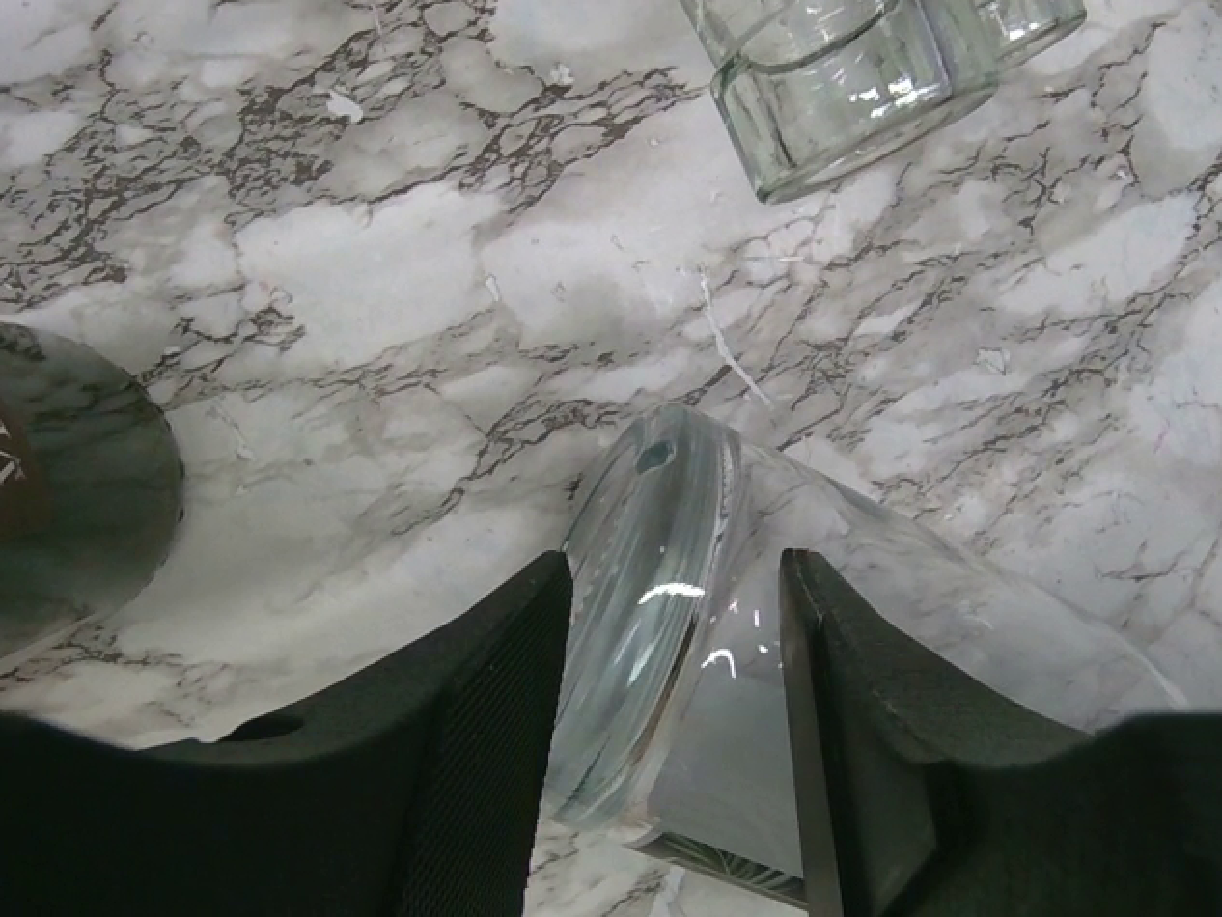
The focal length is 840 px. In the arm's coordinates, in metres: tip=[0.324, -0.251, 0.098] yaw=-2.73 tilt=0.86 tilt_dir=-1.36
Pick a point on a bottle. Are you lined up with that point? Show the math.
Bottle: at (33, 452)
Spot straight below the gripper: (615, 521)
Gap right in the image ≈ -0.106 m
Gap up in the image ≈ 0.021 m
Image right, in the arm's axes = (cos(yaw), sin(yaw)) = (cos(-2.73), sin(-2.73)) = (-0.916, -0.400)
Image up, in the arm's axes = (-sin(yaw), cos(yaw)) = (0.400, -0.916)
Move = gap right · image right + gap up · image up = -0.106 · (-0.916, -0.400) + 0.021 · (0.400, -0.916) = (0.105, 0.023) m
Goal = tip + move = (0.324, -0.251) + (0.105, 0.023) = (0.429, -0.228) m
Distance to move = √(0.105² + 0.023²) = 0.107 m
Lined up (within 0.02 m)? 0.107 ≥ 0.02, so no
